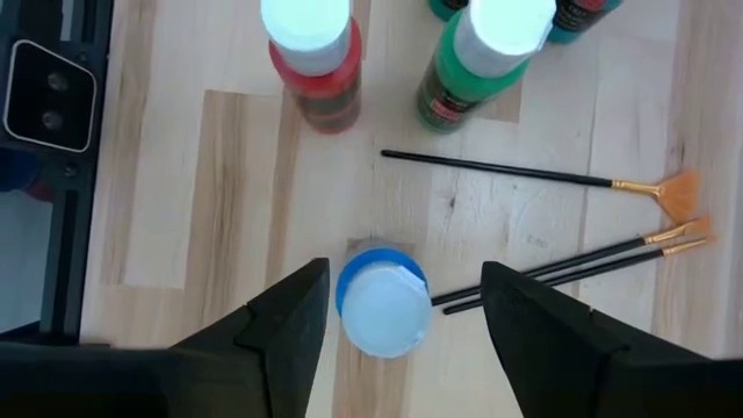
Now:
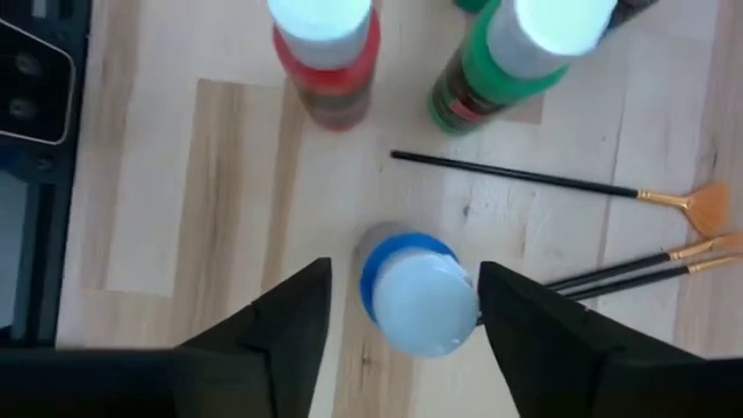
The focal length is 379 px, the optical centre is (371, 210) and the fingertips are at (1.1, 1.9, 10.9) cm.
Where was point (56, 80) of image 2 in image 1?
[80, 95]
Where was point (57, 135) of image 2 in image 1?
[82, 143]
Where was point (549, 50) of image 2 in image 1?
[502, 52]
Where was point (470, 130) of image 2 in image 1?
[453, 129]
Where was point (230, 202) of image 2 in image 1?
[235, 203]
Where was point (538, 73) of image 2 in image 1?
[498, 73]
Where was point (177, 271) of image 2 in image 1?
[187, 266]
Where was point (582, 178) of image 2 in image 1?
[559, 170]
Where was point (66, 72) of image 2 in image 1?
[90, 89]
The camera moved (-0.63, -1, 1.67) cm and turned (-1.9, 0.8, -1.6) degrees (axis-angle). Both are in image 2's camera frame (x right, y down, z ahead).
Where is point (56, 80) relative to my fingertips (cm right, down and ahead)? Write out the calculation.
Same point in image 1: (80, 95)
Lens distortion: small
Without the rotation = (80, 95) rotated by (1.9, -0.8, 1.6) degrees = (72, 71)
Parallax in x = 72 - 56 = 16 px
Pixels from centre = 72 - 371 = -299 px
Depth = (focal length × move right - pixels from centre × move ahead) / parallax = (379 × (-0.63) - (-299) × 1.67) / 16 = (-238.77 - (-499.33)) / 16 = 260.56 / 16 = 16.3 cm
Right of the camera = (x - centre x) × depth / focal length = (56 - 371) × 16.3 / 379 = -13.5 cm
Down from the camera = (y - centre y) × depth / focal length = (80 - 210) × 16.3 / 379 = -5.6 cm
Offset = (right, down, depth) - fingertips = (-13.5, -5.6, 16.3) - (1.1, 1.9, 10.9) = (-14.6, -7.5, 5.4) cm
Between the fingers? no
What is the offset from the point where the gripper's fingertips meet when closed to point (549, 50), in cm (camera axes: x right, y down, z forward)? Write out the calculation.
Same point in image 1: (502, 52)
Lens distortion: small
Without the rotation = (502, 52) rotated by (1.9, -0.8, 1.6) degrees = (503, 42)
Parallax in x = 503 - 549 = -46 px
Pixels from centre = 503 - 371 = 132 px
Depth = (focal length × move right - pixels from centre × move ahead) / parallax = (379 × (-0.63) - 132 × 1.67) / (-46) = (-238.77 - 220.44) / (-46) = -459.21 / (-46) = 10.0 cm
Right of the camera = (x - centre x) × depth / focal length = (549 - 371) × 10.0 / 379 = 4.7 cm
Down from the camera = (y - centre y) × depth / focal length = (50 - 210) × 10.0 / 379 = -4.2 cm
Offset = (right, down, depth) - fingertips = (4.7, -4.2, 10.0) - (1.1, 1.9, 10.9) = (3.6, -6.1, -0.9) cm
Between the fingers? no
